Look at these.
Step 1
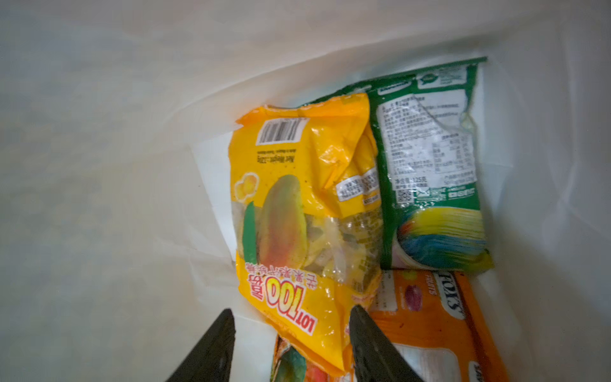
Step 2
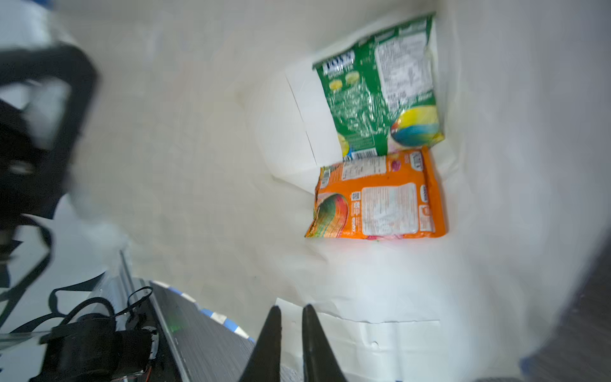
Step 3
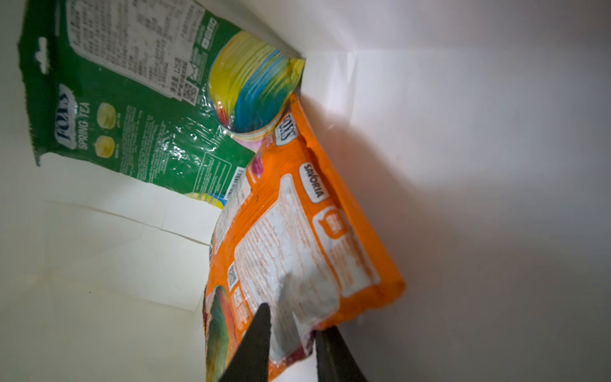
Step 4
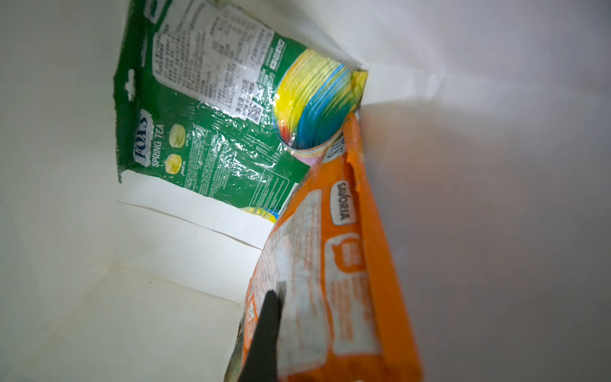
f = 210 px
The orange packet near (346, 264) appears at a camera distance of 6.6 cm.
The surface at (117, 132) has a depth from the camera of 13.2 cm.
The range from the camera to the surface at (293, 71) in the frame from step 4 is 11.7 cm.
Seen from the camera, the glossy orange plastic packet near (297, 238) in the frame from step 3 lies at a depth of 9.3 cm.
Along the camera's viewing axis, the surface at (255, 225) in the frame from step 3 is 12.4 cm out.
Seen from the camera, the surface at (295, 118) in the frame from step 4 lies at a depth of 12.6 cm.
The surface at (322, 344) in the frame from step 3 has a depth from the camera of 7.2 cm.
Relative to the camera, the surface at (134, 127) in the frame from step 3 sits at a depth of 14.2 cm.
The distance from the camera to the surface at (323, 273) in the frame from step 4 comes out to 6.9 cm.
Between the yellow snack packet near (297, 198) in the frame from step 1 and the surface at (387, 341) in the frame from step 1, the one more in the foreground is the surface at (387, 341) in the frame from step 1.
